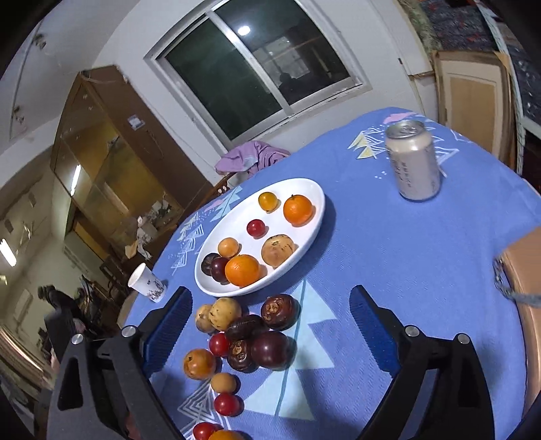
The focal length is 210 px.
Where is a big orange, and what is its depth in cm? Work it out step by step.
Position in the image: (243, 268)
Edges: (226, 276), (259, 264)
Apparent span = √((259 - 226)² + (276 - 264)²) = 35 px
Real span ≈ 4.7 cm
Distance from the camera = focal length × real span / apparent span = 210 × 4.7 / 35 = 28.2 cm
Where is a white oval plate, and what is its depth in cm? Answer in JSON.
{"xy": [247, 211], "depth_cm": 44.6}
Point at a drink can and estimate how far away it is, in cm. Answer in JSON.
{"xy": [408, 143], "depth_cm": 17.8}
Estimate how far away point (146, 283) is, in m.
0.42
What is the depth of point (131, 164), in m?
1.12
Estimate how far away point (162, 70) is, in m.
1.07
